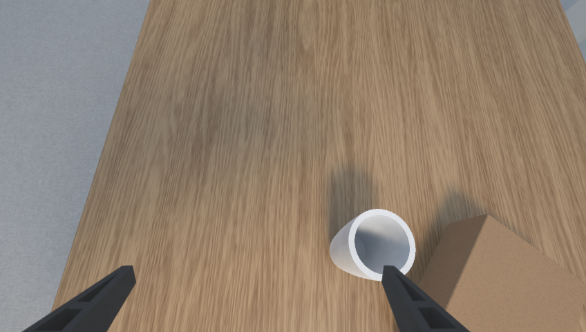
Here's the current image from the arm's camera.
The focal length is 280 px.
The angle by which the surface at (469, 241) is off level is 90 degrees.
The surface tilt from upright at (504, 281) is 90 degrees.
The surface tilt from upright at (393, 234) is 3 degrees.
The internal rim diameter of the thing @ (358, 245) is 4.5 centimetres.
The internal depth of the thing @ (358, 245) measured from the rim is 7.6 centimetres.
